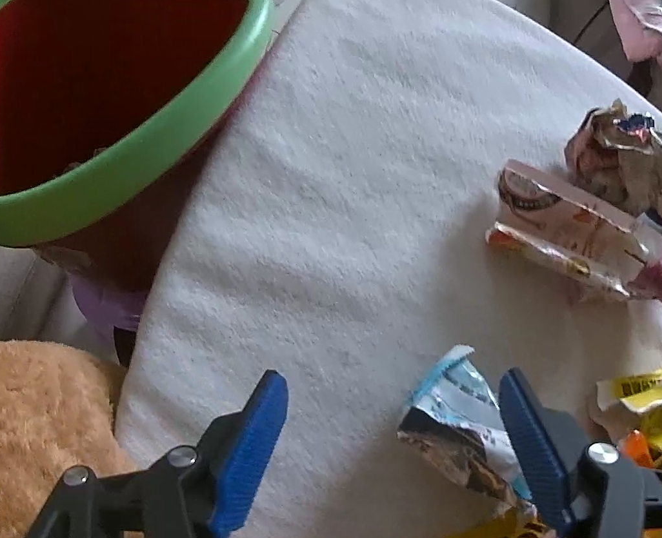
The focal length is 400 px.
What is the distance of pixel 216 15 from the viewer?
0.733ft

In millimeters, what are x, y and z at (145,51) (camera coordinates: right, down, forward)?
(-163, -179, 272)

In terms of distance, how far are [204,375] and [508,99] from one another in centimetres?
26.0

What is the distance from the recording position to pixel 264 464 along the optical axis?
0.09 m

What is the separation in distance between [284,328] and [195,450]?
96 mm

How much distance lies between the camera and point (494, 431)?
13.1 centimetres

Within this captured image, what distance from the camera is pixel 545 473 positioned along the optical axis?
0.07 m

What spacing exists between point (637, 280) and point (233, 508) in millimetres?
238

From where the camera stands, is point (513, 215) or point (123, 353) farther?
point (123, 353)

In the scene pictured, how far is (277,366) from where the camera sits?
6.55 inches

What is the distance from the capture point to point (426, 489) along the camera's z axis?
0.525 feet

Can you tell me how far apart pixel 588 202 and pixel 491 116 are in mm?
93

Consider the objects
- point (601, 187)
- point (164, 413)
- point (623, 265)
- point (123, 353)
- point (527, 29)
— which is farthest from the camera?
point (123, 353)

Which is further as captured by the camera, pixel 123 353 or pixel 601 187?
pixel 123 353

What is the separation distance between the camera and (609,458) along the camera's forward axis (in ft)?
0.19

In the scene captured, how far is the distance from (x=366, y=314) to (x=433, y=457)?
0.232 feet

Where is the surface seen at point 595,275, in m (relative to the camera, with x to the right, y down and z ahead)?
(0.134, 0.003, 0.171)

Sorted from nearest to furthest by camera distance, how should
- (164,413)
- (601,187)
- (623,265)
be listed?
1. (164,413)
2. (623,265)
3. (601,187)

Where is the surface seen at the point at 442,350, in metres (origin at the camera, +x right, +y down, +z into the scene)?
(0.053, 0.039, 0.182)

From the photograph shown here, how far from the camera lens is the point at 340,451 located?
6.28 inches

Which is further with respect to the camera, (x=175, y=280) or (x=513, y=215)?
(x=513, y=215)

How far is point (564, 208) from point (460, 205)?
5.8cm

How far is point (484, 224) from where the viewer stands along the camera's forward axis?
0.687 feet
